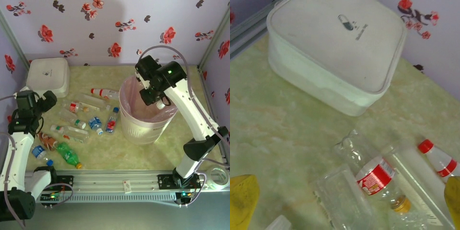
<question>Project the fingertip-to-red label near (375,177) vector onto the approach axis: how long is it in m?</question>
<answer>0.14 m.</answer>
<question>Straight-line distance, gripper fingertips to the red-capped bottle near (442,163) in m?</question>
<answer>0.36 m.</answer>
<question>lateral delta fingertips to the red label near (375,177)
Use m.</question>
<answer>Right by 0.04 m.</answer>
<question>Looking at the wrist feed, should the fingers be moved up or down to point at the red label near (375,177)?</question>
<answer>Down.</answer>
